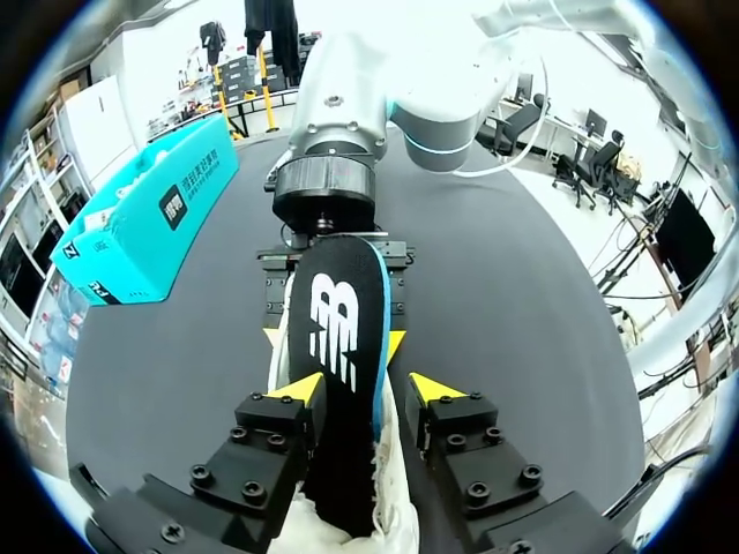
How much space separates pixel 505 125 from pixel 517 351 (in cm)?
205.4

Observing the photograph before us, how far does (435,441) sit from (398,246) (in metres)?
0.15

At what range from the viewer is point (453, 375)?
216 mm

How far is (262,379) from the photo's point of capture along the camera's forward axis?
8.37 inches

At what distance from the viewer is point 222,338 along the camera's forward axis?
0.24m

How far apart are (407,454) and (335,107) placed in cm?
30.4

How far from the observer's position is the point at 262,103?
214.5 cm

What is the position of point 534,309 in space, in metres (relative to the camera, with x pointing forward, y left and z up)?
(0.258, -0.213, -0.034)

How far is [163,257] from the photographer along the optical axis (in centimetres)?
25.9

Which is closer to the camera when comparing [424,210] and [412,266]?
[412,266]

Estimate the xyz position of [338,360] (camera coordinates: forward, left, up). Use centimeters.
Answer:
(11.6, 1.4, -3.9)

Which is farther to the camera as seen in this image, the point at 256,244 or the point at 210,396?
the point at 256,244

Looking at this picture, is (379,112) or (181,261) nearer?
(379,112)

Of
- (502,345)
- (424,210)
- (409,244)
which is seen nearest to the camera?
(502,345)

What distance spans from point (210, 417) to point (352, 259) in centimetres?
22.0

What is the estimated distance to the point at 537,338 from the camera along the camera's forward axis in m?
0.23

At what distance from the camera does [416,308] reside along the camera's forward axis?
26.3cm

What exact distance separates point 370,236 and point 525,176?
115.47 inches

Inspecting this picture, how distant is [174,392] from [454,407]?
0.938 feet

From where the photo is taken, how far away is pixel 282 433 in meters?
0.07

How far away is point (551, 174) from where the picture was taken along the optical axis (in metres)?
2.32

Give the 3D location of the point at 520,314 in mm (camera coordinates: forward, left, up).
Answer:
(255, -187, -39)

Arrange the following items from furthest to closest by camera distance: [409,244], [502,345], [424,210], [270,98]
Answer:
[270,98]
[424,210]
[409,244]
[502,345]
